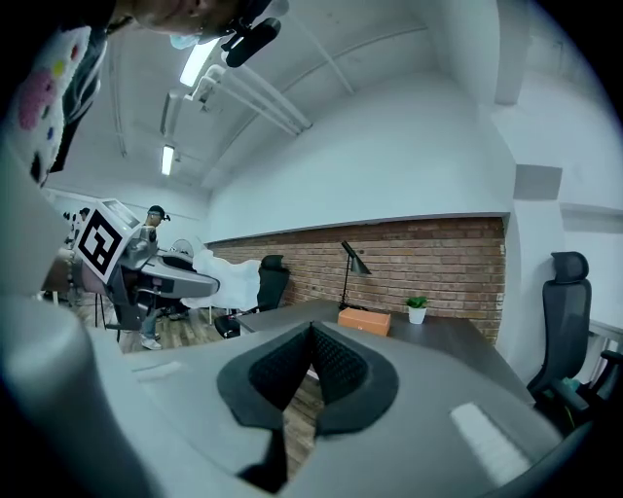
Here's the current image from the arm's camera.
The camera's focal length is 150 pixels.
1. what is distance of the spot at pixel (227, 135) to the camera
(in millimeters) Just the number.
2205
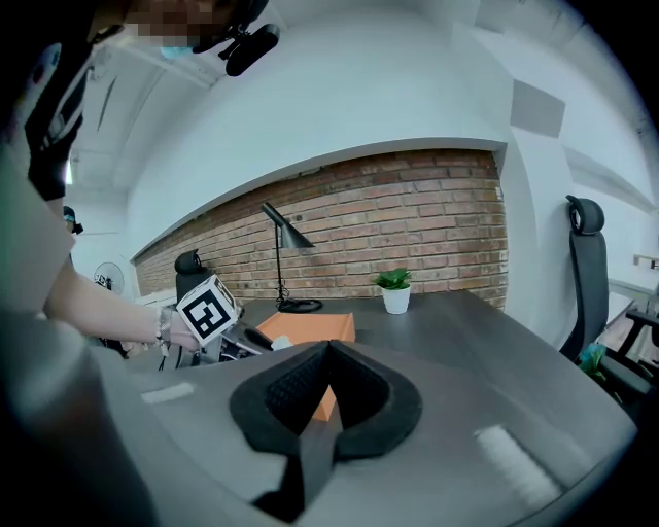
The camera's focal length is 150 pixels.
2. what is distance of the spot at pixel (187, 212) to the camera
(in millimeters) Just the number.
943
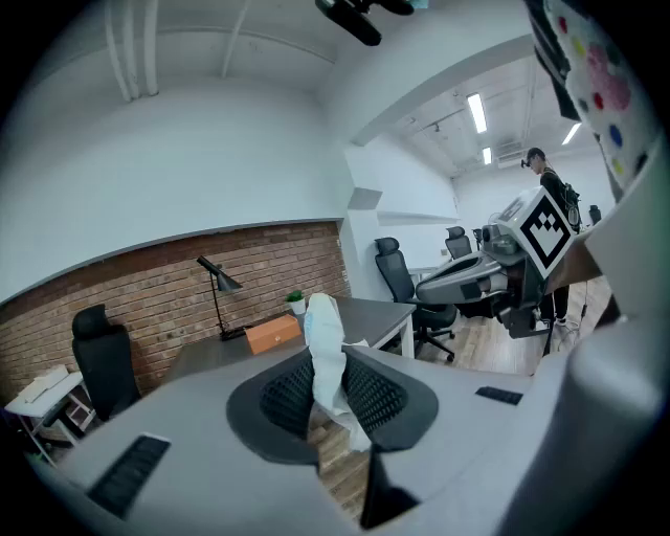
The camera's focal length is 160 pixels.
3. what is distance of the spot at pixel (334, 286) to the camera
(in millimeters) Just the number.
1491
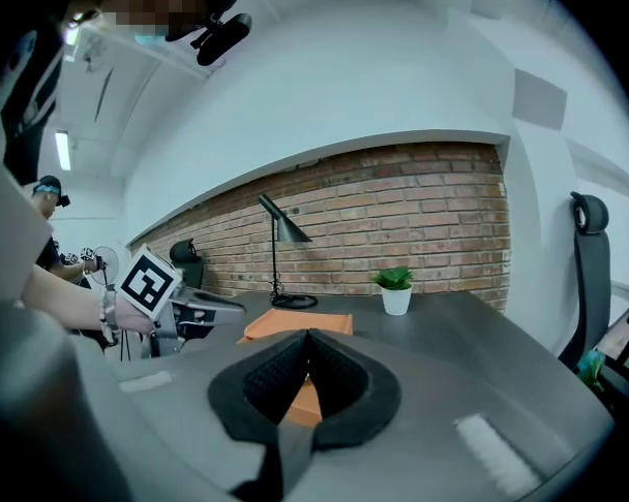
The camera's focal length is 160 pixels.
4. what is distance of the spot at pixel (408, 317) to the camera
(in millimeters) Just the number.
472
